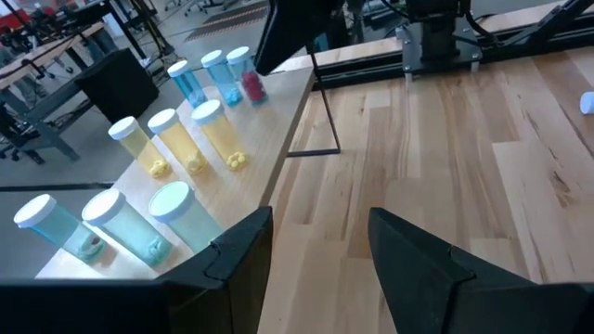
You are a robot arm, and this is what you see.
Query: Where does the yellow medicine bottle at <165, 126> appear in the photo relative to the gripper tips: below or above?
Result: above
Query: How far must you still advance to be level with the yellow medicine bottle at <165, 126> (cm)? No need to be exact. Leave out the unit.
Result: 16
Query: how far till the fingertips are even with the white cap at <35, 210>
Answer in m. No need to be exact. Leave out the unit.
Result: 0.09
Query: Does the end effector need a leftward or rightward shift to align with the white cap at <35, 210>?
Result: left
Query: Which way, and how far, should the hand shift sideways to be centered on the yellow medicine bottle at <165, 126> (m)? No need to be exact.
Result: left 0.12
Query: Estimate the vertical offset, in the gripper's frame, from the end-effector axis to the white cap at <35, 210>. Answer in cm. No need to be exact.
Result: down 5
